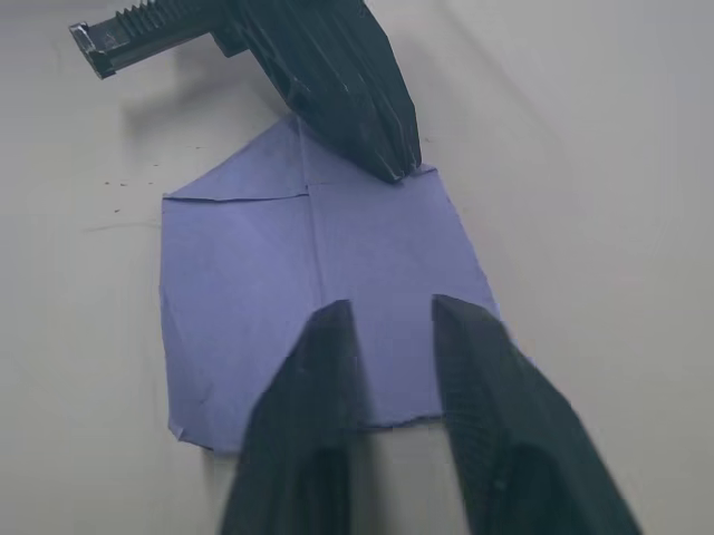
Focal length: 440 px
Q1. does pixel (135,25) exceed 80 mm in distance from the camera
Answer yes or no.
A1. yes

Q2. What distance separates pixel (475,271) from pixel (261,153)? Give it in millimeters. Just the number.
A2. 72

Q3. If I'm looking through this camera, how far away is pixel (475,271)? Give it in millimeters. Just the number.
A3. 119

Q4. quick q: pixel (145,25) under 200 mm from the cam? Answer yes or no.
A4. yes

